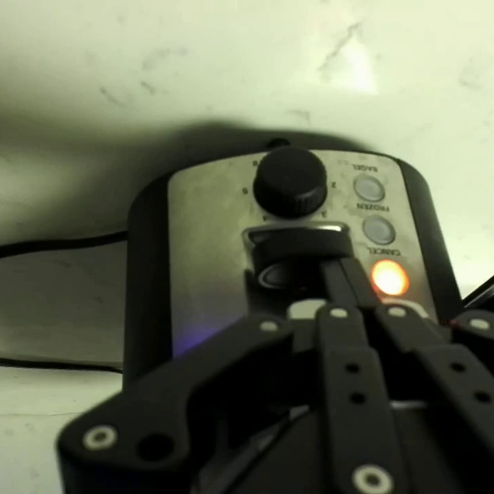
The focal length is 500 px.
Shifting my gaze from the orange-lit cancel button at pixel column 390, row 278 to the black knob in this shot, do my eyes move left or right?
Left.
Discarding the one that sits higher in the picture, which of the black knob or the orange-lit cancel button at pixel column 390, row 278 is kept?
The orange-lit cancel button.
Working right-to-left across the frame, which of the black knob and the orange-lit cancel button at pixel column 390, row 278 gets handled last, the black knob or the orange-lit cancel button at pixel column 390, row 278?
The black knob.
